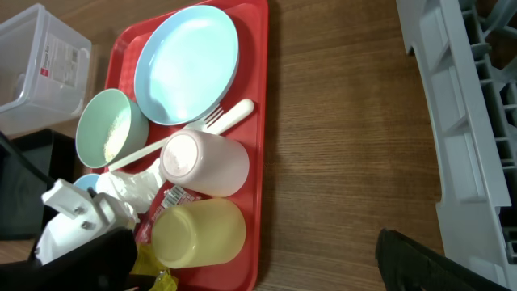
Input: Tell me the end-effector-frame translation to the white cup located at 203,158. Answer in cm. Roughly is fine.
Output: Left 5 cm, down 4 cm and forward 15 cm
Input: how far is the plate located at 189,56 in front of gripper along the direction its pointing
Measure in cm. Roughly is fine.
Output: 34 cm
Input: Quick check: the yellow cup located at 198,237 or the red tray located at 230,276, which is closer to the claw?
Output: The yellow cup
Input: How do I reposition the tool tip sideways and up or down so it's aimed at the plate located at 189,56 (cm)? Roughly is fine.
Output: Left 10 cm and up 3 cm
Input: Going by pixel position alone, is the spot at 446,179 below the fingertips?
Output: No
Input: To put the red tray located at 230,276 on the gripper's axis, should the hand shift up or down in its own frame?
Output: Down
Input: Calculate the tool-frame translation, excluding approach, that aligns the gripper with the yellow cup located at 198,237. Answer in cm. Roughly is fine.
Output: Left 5 cm and down 10 cm
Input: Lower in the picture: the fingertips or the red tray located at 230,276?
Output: The red tray located at 230,276
